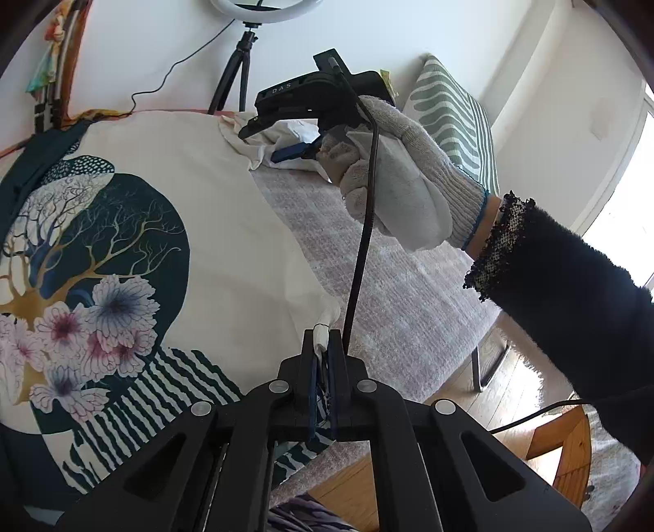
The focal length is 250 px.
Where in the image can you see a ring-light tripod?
(233, 68)

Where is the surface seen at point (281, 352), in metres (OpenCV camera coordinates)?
(-0.026, 0.051, 0.151)

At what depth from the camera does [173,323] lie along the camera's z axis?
0.431 ft

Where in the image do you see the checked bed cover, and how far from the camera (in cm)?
[392,286], 23.9 cm

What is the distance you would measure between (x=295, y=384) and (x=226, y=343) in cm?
7.6

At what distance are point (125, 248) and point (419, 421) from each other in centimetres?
20.7

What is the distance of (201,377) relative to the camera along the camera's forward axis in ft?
0.39

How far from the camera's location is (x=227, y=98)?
0.44 meters

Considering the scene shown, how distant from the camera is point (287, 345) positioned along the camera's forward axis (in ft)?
0.51

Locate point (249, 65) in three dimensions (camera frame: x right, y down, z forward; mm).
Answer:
(-143, -402, 355)

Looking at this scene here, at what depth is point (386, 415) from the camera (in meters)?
0.06

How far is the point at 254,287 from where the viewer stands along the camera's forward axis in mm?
177

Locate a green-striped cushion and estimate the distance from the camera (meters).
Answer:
(454, 110), 0.594 meters

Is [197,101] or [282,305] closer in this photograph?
[282,305]

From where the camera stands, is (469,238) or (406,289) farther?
(406,289)

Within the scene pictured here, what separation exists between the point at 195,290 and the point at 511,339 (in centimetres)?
71.3

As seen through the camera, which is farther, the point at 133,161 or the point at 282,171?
the point at 282,171

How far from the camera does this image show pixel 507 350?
0.87 meters

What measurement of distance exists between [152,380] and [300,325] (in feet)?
0.34

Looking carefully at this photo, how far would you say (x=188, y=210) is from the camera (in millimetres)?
202
